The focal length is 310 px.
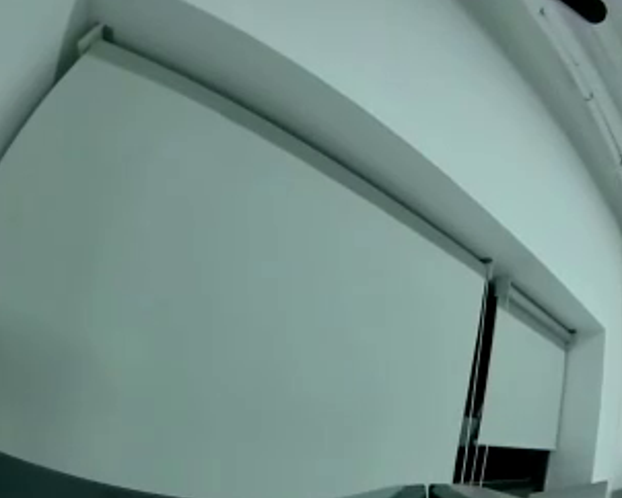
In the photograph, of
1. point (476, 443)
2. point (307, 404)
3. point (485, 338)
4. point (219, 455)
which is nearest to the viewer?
point (219, 455)

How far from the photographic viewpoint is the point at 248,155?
70.1 cm

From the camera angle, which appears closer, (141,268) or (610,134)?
(141,268)

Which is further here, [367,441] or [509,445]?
[509,445]

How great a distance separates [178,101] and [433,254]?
28.22 inches

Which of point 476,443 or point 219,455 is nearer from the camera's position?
point 219,455

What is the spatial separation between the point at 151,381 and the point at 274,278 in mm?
295

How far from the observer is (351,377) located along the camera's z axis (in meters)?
0.643

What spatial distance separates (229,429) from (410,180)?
2.273 ft

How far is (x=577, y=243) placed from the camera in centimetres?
102.6

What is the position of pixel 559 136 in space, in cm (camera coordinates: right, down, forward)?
(113.6, -62.9, 120.7)

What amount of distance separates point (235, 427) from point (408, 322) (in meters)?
0.467

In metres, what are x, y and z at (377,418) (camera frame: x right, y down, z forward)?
(0.137, 0.389, 0.635)

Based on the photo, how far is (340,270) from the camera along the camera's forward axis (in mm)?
709

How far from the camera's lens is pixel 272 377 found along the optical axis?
1.930 ft

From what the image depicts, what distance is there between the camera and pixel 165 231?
0.600m

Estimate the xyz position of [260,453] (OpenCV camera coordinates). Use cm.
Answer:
(-12.0, 37.9, 53.2)

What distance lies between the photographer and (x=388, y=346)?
0.698 meters

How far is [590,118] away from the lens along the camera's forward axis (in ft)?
3.964

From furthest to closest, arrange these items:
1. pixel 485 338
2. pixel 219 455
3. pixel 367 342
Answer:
1. pixel 485 338
2. pixel 367 342
3. pixel 219 455

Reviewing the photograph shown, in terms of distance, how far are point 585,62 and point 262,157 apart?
56.55 inches

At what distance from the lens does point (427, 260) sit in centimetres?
81.7

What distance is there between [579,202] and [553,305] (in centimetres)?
57.5
